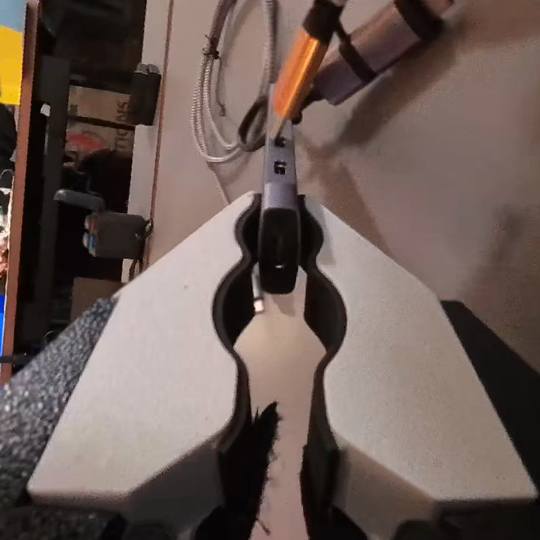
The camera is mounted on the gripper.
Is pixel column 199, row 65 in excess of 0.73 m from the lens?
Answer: No.
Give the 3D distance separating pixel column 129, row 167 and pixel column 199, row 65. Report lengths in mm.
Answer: 1834 mm.
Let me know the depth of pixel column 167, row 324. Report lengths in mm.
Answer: 90 mm.
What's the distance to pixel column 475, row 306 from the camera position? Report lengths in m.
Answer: 0.127 m.
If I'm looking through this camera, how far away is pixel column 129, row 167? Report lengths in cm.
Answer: 212.8 cm.
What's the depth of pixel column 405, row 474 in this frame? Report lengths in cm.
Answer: 6.7 cm.
